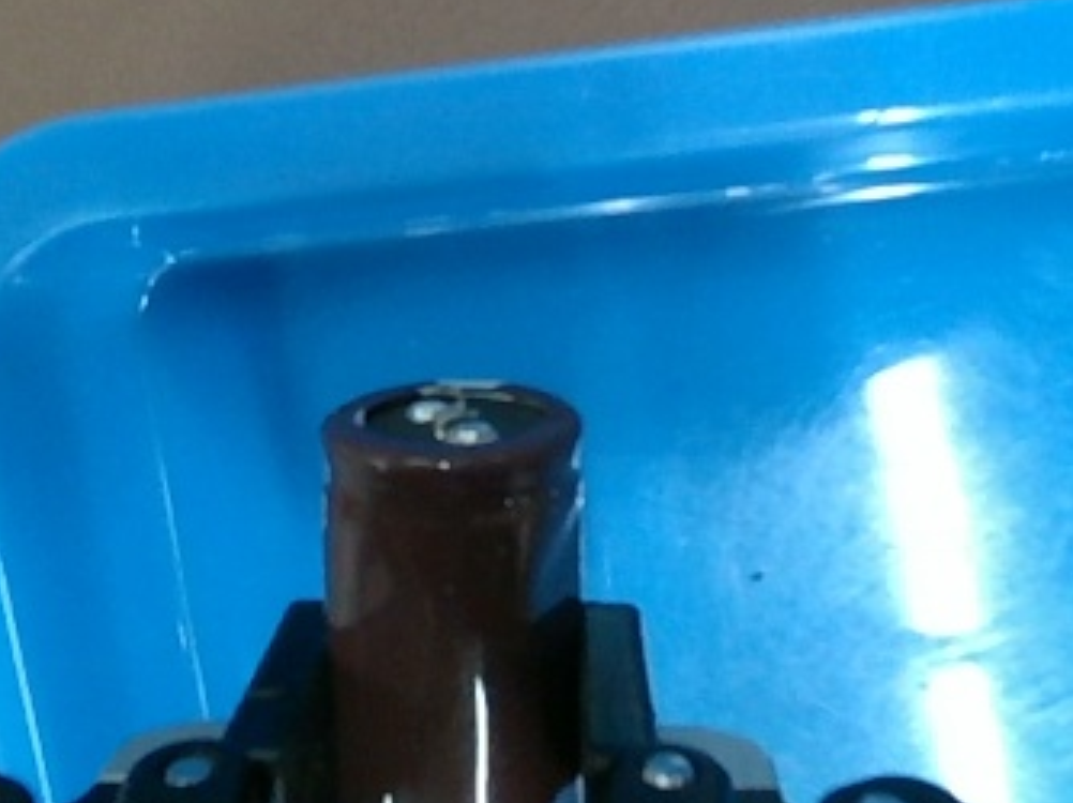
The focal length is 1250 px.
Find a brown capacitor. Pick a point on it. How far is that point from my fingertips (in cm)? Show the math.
Where the fingertips would meet: pixel (459, 722), depth: about 16.4 cm
Brown capacitor: pixel (454, 653), depth: about 13.0 cm
Ahead = object depth - fingertip depth = 13.0 - 16.4 = -3.4 cm
Right of the fingertips: about 0.2 cm
Down from the fingertips: about -2.0 cm
Total distance = sqrt(ahead^2 + right^2 + down^2) = sqrt((-3.4)^2 + 0.2^2 + (-2.0)^2) = 3.9 cm
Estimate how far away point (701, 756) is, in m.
0.121
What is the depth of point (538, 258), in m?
0.182
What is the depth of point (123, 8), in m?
0.186
